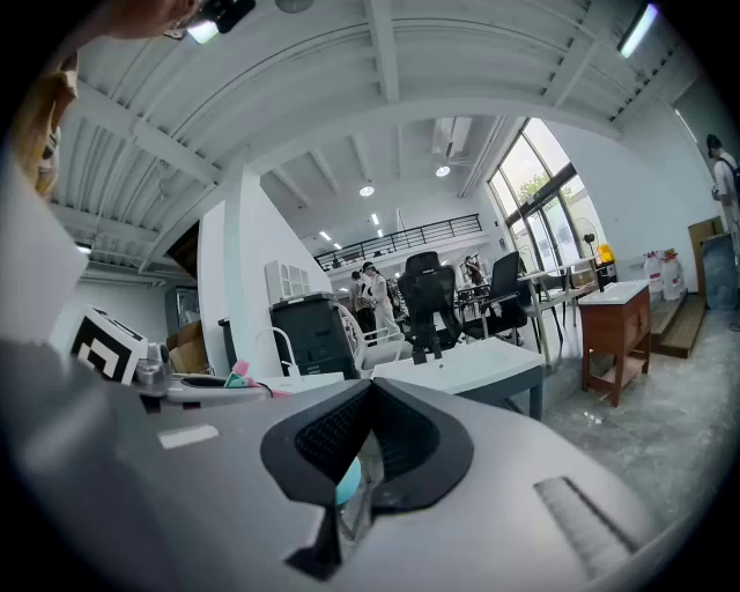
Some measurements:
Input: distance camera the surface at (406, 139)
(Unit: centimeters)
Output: 419.4 cm.
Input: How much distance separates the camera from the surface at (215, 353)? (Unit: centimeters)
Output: 130.6 cm.
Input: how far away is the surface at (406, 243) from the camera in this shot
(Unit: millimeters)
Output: 6313 mm.
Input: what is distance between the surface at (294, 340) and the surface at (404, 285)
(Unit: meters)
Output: 0.996 m.
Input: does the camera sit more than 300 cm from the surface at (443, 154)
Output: Yes.
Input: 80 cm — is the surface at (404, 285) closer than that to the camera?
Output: No.
